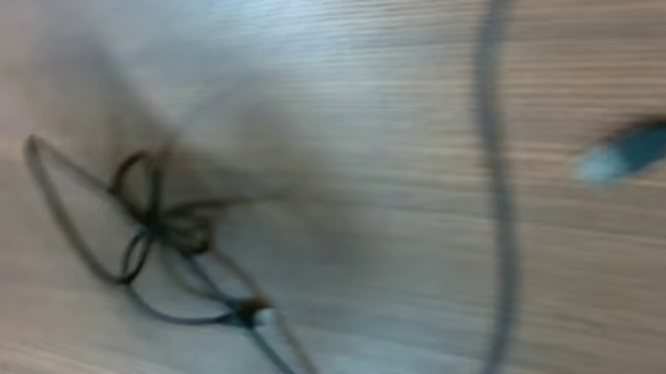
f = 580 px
(1) How far off is the surface at (508, 308) from whoever took this picture in centimetres? Digits only.
Solution: 23.3
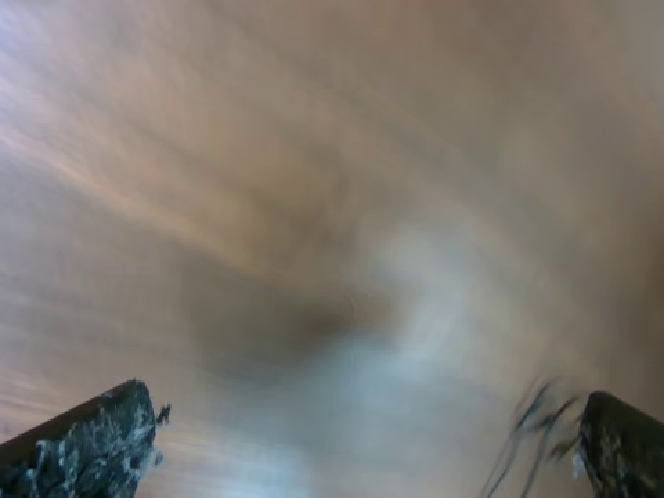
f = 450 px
(2) How far off is the surface at (364, 143) from whoever took this picture in centimetres? Digits only.
Solution: 35.4
